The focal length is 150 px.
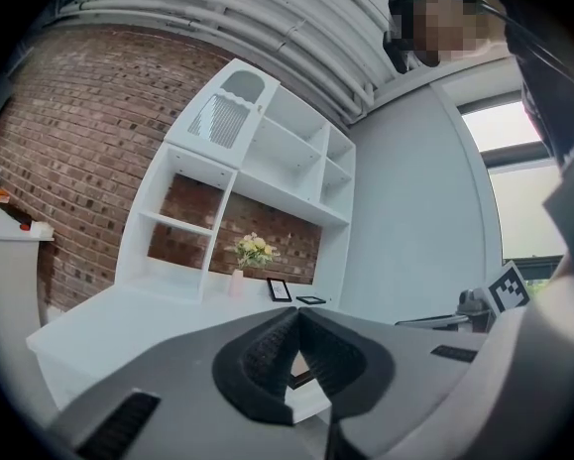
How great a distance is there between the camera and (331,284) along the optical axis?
2.756ft

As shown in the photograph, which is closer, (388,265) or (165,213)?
(165,213)

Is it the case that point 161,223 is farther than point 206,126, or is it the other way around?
point 161,223

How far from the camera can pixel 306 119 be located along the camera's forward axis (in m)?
0.845

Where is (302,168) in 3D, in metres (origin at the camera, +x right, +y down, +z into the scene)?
(0.099, -0.397, 0.911)

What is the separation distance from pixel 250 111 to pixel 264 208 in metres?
0.528

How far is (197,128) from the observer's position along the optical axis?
44.5cm

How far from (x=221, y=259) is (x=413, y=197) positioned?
1258mm

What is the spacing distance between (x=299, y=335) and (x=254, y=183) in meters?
0.605

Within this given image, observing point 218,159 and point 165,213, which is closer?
point 218,159

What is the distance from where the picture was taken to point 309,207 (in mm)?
751

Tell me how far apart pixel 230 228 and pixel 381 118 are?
1766mm

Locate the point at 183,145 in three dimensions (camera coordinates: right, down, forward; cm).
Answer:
(-35.4, -28.8, 41.8)

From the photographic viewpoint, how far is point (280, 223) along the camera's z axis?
3.152 ft

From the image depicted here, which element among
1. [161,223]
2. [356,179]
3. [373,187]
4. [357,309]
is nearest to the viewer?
[161,223]

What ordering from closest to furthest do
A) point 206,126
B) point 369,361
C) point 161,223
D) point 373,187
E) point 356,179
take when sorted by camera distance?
point 369,361, point 206,126, point 161,223, point 373,187, point 356,179

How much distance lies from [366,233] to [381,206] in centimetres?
23.6

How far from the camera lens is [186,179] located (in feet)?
2.226

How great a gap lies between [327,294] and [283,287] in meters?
0.281

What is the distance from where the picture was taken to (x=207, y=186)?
28.97 inches

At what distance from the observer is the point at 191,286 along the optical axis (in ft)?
1.794

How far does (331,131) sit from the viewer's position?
885 millimetres

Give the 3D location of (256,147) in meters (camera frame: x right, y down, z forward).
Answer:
(-0.182, -0.483, 0.804)
